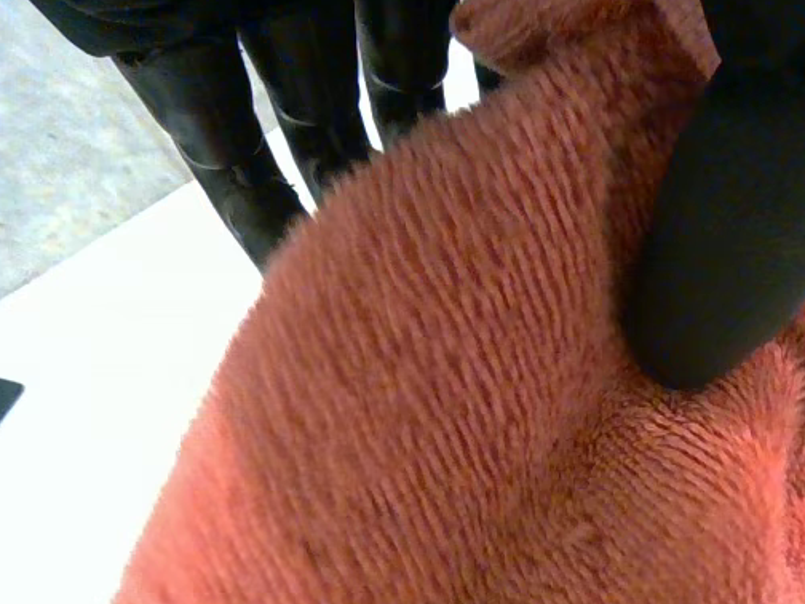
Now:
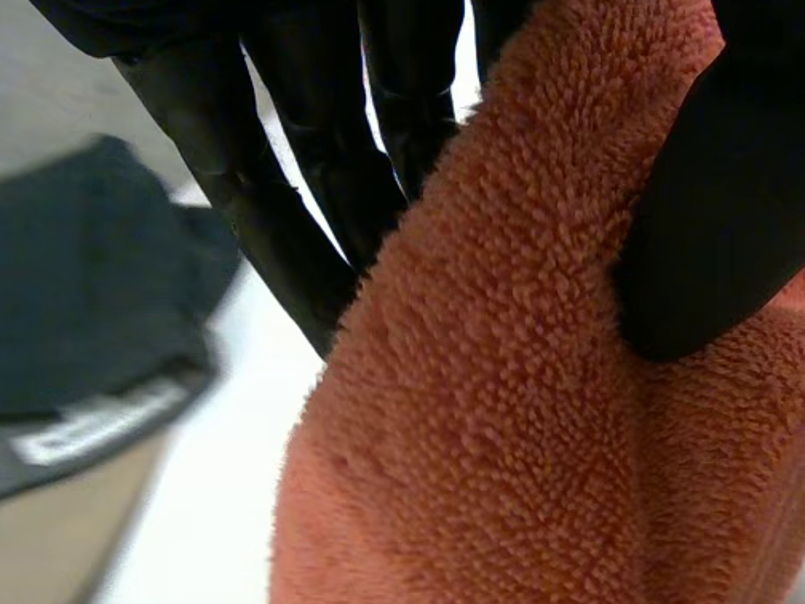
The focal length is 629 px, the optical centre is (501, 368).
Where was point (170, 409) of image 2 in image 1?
out of view
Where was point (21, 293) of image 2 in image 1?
out of view
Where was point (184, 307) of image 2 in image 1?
out of view
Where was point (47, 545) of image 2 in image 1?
out of view
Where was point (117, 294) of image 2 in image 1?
out of view
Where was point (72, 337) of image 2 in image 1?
out of view
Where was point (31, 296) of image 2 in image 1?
out of view
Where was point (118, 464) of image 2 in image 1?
out of view
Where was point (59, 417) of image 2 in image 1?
out of view
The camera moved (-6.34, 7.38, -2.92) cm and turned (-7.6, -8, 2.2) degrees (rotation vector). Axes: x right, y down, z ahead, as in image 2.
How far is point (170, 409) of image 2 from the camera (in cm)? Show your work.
Same point in image 1: out of view, so can't triangulate
Depth ≈ 31.4 cm
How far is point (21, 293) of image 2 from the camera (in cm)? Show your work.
Same point in image 1: out of view, so can't triangulate
Depth ≈ 31.7 cm
